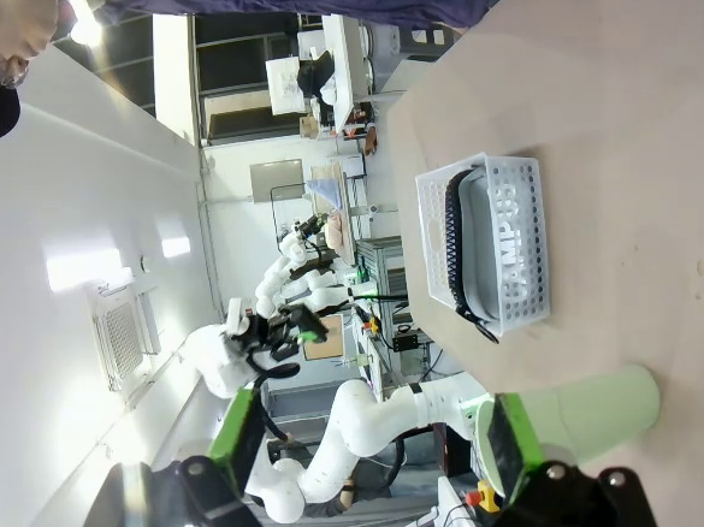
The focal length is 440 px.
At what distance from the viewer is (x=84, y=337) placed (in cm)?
235.2

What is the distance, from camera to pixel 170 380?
3.61 meters

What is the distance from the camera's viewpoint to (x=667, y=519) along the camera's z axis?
0.28 m

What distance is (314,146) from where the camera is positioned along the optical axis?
581.1 cm

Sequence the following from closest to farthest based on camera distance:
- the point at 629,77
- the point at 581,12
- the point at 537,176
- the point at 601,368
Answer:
1. the point at 629,77
2. the point at 581,12
3. the point at 601,368
4. the point at 537,176

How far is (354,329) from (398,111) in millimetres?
2376

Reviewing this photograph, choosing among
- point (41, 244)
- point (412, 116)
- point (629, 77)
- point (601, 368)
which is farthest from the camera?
point (41, 244)

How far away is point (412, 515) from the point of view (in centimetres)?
340.7

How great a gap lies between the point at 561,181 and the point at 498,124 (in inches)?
6.17

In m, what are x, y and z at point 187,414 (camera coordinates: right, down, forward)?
(-1.594, 1.456, 3.832)

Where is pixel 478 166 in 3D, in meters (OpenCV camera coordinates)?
(0.153, -0.117, 0.504)

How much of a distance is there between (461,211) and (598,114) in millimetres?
209

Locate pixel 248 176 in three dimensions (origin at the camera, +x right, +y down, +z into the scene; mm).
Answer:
(-1423, -1202, 5801)

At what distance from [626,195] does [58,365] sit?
258.8cm

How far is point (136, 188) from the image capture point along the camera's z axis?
3574 mm

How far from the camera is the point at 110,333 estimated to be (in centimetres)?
269.8

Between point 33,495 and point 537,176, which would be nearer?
point 537,176

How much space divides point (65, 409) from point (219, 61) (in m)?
5.63

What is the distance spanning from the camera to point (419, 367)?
2.65 metres

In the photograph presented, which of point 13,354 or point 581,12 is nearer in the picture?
point 581,12

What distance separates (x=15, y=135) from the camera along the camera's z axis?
1.79 metres

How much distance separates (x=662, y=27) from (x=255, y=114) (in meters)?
6.23

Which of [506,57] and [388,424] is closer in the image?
[506,57]
